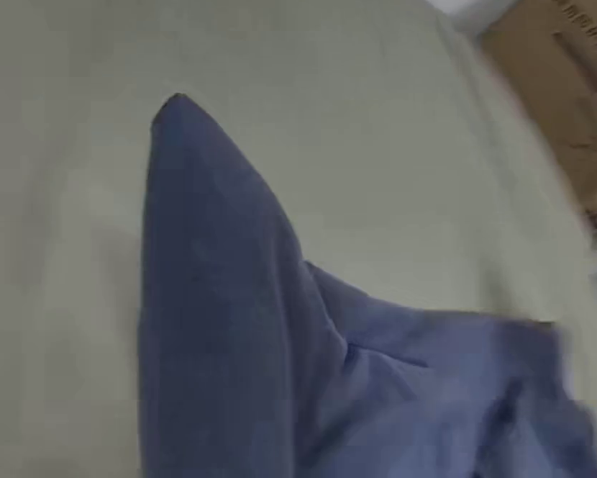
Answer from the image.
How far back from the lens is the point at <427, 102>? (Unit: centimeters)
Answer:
about 48.5 centimeters
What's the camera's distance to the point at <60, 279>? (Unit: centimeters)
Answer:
about 15.5 centimeters
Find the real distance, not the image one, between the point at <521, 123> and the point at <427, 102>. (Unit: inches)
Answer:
about 18.6 inches
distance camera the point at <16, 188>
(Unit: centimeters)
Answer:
about 16.2 centimeters
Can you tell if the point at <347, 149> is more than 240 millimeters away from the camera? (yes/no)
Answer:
yes
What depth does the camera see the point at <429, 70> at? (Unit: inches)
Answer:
about 22.4 inches
